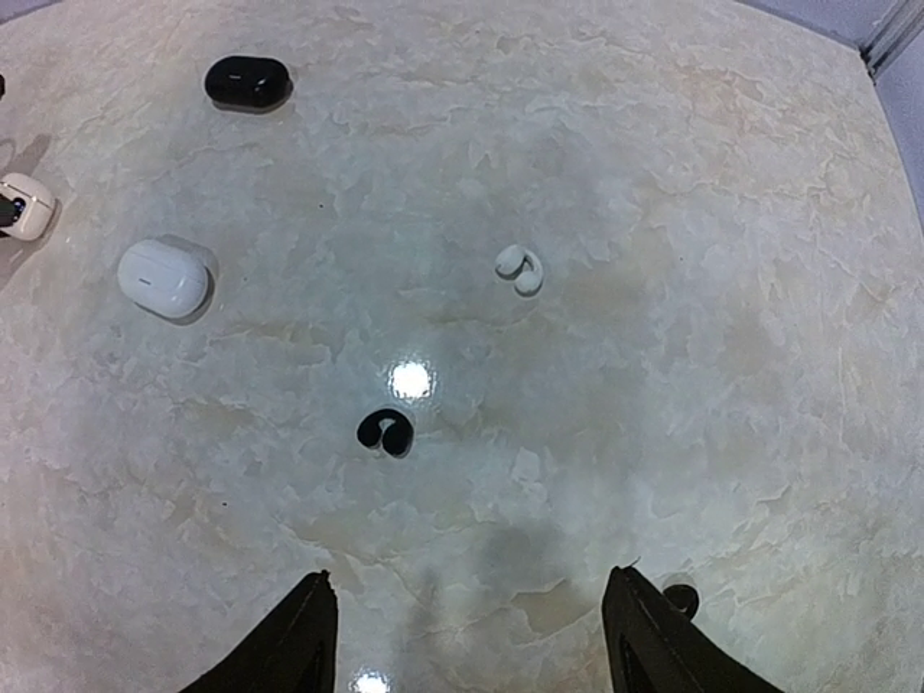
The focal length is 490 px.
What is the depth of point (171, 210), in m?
0.28
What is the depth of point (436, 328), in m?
0.27
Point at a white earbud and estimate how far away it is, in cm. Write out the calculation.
Pixel: (517, 266)
Edge pixels: (502, 251), (541, 287)
Apparent size = sqrt((541 - 502)^2 + (287 - 251)^2) = 53 px
Physical size: about 3.0 cm
Depth = focal length * physical size / apparent size = 490 * 3.0 / 53 = 27.7 cm
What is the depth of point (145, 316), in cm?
26.3
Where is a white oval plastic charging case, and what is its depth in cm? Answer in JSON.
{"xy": [162, 277], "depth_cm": 24.4}
